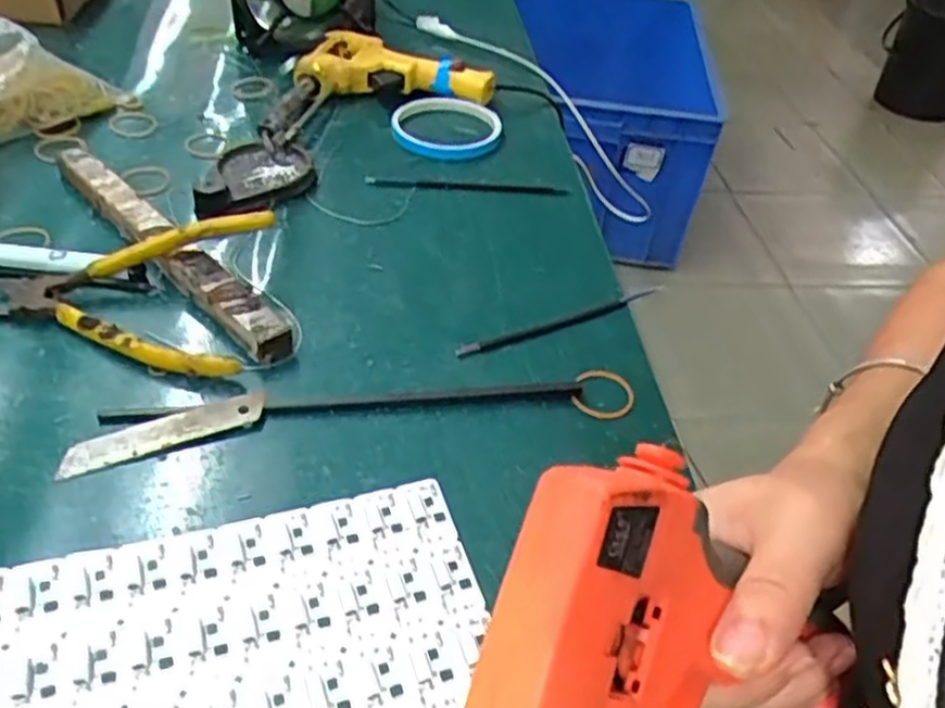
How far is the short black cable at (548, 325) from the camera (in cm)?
47.7
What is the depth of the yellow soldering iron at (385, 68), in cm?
63.7
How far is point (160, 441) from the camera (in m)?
0.38
